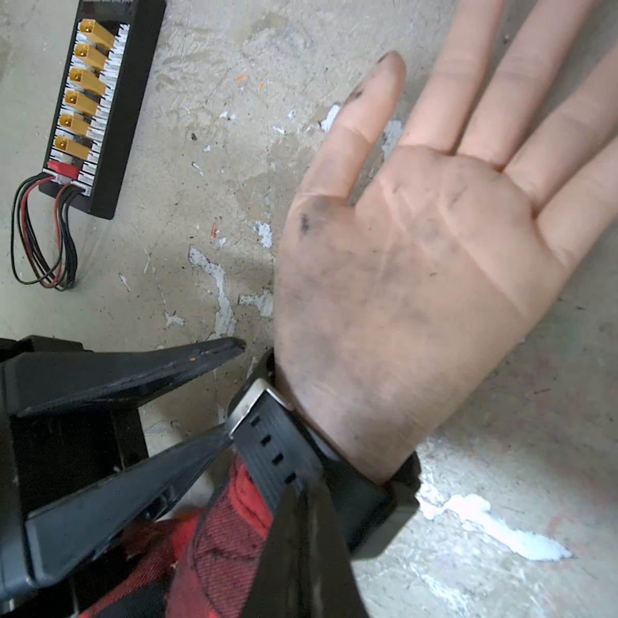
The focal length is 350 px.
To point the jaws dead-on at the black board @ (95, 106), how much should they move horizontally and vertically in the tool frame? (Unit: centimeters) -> 13.9 cm to the left; 9.7 cm up
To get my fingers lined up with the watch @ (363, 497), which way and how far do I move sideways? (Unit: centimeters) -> 1.9 cm to the right
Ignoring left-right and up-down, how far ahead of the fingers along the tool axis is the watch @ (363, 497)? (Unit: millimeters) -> roughly 7 mm
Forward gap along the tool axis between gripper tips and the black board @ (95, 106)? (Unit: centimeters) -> roughly 20.1 cm
